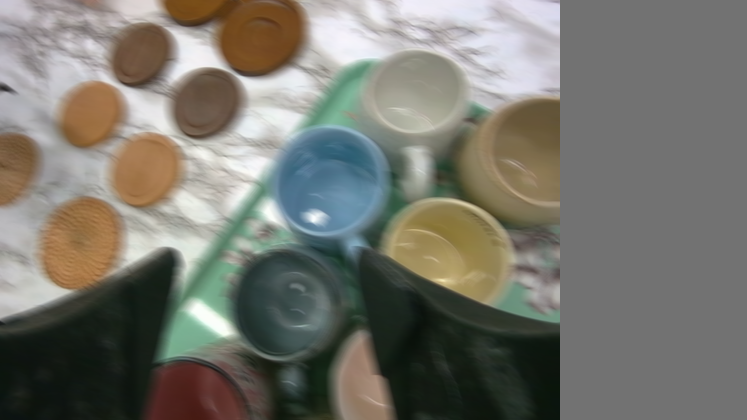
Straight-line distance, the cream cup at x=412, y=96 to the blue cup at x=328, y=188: 12 centimeters.
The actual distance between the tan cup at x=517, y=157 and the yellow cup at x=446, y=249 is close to 10 centimeters.
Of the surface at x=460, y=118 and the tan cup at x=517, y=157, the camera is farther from the tan cup at x=517, y=157.
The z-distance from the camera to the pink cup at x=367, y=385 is 29 centimeters.
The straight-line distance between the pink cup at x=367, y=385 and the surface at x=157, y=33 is 47 centimeters.
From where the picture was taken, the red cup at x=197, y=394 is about 31 centimeters away.
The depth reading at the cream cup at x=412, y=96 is 32 centimeters.
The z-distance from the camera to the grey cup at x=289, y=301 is 33 centimeters.
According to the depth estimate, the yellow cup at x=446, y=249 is 31 centimeters from the camera.
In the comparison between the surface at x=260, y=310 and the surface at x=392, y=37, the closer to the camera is the surface at x=260, y=310.
